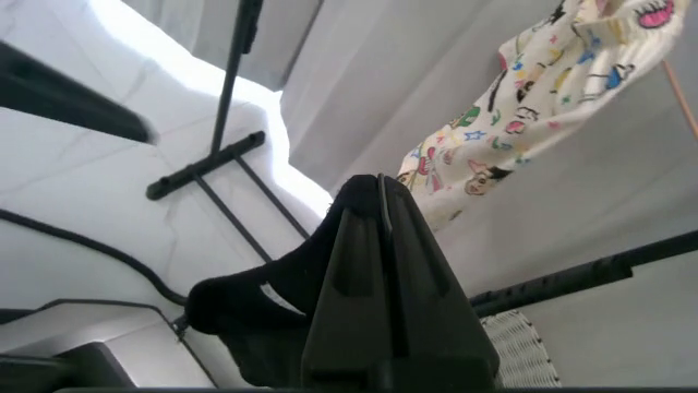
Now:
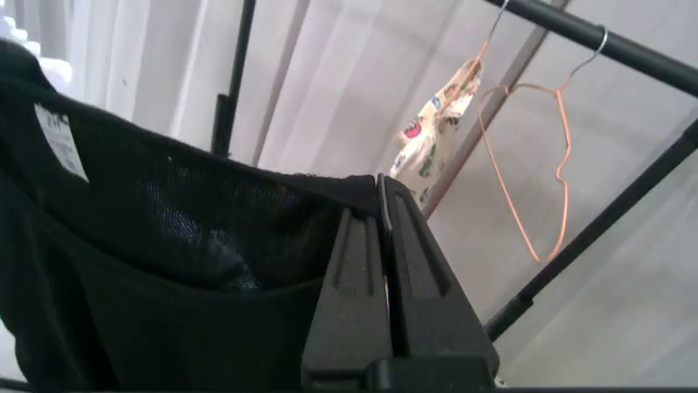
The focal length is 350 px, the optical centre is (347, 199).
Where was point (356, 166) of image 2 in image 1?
[428, 41]
